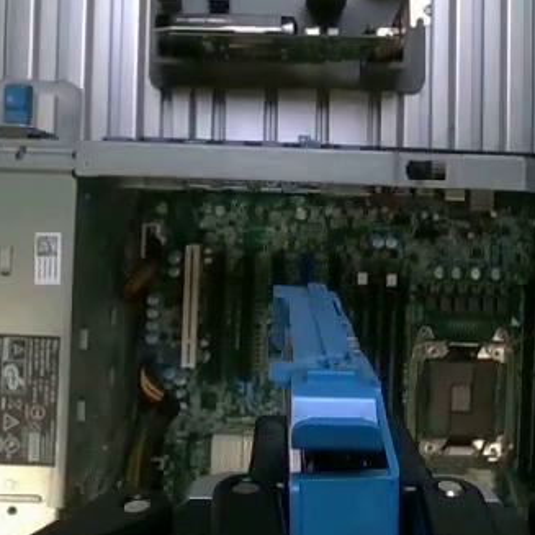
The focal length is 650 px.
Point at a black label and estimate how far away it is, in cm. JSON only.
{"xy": [7, 372], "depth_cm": 31.7}
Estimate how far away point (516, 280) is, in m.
0.471
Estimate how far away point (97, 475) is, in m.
0.369
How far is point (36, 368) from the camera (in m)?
0.318
